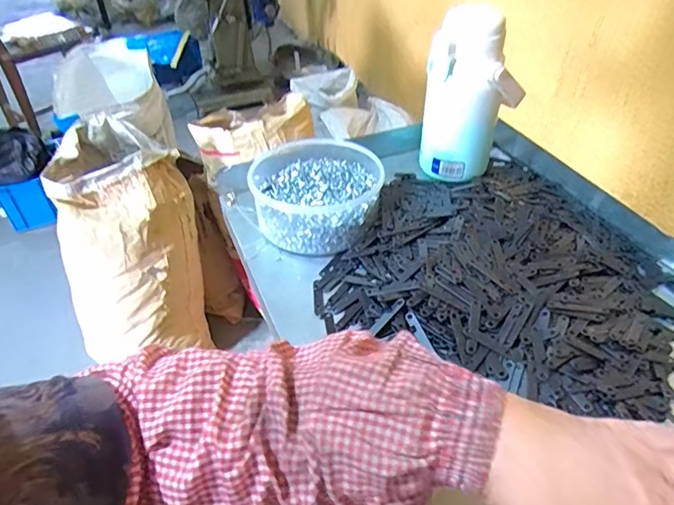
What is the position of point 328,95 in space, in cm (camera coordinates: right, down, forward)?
(-3.7, -71.5, 226.0)

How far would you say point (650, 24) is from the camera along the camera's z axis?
1233 millimetres

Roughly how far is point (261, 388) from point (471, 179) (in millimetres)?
458

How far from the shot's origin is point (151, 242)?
3.989 feet

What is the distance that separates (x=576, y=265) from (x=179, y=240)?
100.3 cm

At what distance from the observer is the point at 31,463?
0.744ft

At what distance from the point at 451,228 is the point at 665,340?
0.218 metres

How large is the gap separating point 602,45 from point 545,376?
1.311 meters

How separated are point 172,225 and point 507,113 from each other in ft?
3.787

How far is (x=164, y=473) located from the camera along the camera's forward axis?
0.903 ft

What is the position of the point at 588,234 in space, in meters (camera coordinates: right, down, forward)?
(0.273, -0.019, 0.542)

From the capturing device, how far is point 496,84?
564 millimetres

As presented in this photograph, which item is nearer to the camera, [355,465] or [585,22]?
[355,465]

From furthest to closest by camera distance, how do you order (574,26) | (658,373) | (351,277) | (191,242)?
(574,26), (191,242), (351,277), (658,373)

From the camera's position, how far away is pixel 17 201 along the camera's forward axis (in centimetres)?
202.0

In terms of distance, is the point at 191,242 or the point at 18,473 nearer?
the point at 18,473

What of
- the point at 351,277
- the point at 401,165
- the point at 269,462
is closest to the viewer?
the point at 269,462

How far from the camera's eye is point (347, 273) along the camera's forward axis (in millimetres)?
523

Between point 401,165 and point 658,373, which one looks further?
point 401,165

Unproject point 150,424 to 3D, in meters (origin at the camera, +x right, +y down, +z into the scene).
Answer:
(-0.104, 0.096, 0.278)

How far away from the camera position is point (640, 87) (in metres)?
1.313

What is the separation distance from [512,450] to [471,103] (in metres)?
0.438

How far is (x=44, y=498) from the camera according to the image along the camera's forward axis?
0.228m
